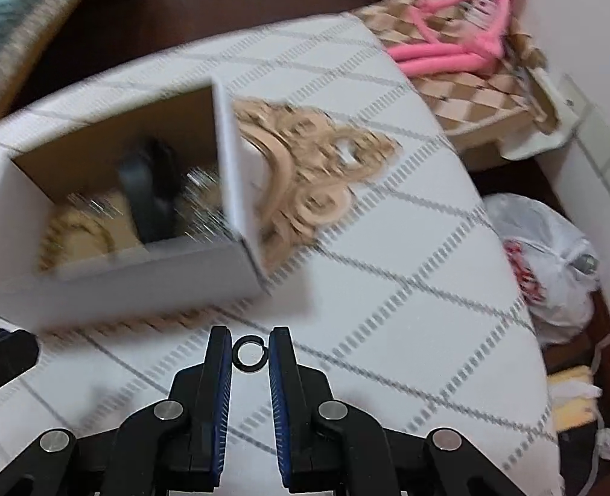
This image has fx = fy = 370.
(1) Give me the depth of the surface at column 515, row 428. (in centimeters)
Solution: It's roughly 16.3 cm from the lens.
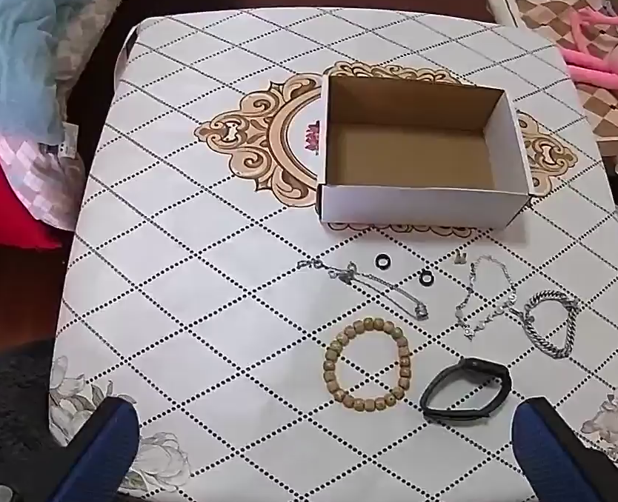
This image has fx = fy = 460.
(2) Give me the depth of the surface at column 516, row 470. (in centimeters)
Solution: It's roughly 33.0 cm from the lens.
